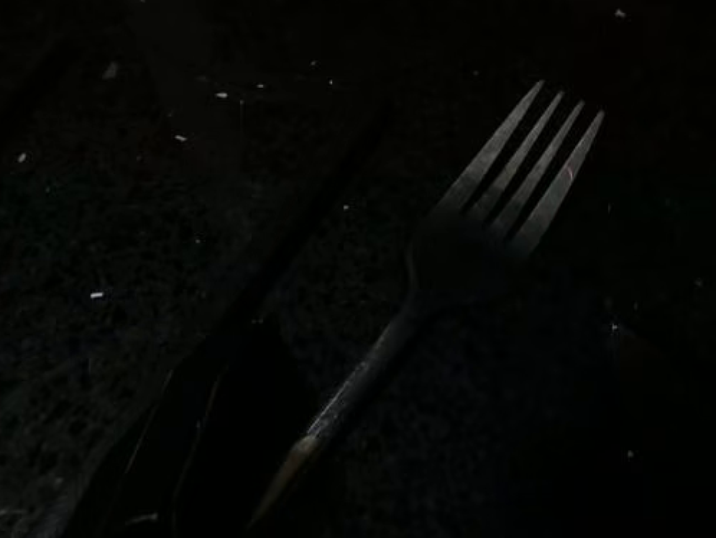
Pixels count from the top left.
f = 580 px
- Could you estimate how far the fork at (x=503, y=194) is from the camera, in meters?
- 0.130 meters.
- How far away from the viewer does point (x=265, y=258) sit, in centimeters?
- 12.5 centimeters.
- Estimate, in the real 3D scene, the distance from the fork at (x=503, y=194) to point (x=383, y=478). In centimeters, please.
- 6.8 centimeters.
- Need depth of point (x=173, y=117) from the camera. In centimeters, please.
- 14.2 centimeters.
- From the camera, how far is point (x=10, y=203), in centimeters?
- 12.9 centimeters.
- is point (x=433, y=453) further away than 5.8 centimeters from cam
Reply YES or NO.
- YES.
